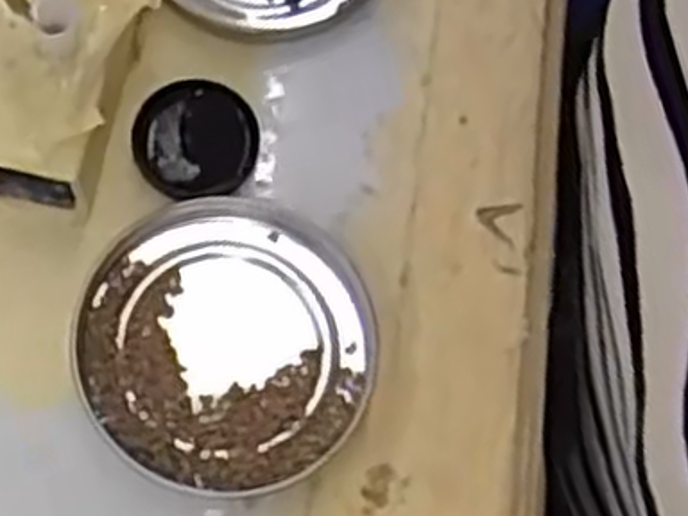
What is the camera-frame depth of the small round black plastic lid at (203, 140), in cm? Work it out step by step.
Edge pixels: (130, 140), (260, 140)
Actual size across the view ≈ 3.7 cm
Size in the image = 260 − 130 = 130 px
Focal length ≈ 1240 px
Distance from the camera = focal length × actual size / size in the image = 1240 × 3.7 / 130 = 35.3 cm
